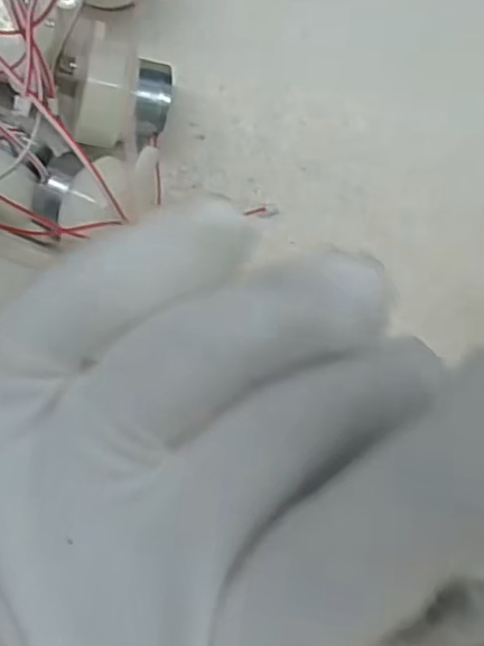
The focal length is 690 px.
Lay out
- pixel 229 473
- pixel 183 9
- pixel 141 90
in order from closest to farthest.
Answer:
pixel 229 473
pixel 141 90
pixel 183 9

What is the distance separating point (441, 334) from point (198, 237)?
12.7cm

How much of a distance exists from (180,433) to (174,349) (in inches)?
0.59

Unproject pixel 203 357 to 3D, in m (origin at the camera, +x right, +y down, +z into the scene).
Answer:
(-0.007, 0.006, 0.126)

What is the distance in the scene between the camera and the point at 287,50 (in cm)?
22.0

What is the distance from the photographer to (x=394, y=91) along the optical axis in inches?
8.73

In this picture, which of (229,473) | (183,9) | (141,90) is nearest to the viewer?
(229,473)

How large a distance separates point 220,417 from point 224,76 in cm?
13.6

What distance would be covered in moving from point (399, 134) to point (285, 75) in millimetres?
43

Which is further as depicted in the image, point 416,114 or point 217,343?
point 416,114

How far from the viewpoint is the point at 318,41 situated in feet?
0.721

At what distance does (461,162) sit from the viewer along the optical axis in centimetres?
22.5

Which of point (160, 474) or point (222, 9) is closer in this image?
point (160, 474)

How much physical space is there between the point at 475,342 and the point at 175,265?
135 millimetres

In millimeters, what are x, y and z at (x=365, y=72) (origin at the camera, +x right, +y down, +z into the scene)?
(41, -83, 221)

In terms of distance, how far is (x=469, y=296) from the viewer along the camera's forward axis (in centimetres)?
22.8

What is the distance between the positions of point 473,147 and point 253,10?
0.282ft

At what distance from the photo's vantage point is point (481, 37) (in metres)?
0.220

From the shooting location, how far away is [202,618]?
116mm

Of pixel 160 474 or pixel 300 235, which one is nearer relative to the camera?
pixel 160 474

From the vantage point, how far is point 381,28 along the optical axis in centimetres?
22.0

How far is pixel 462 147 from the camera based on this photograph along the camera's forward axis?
0.225 m

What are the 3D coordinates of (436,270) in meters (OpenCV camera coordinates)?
(0.065, -0.018, 0.228)
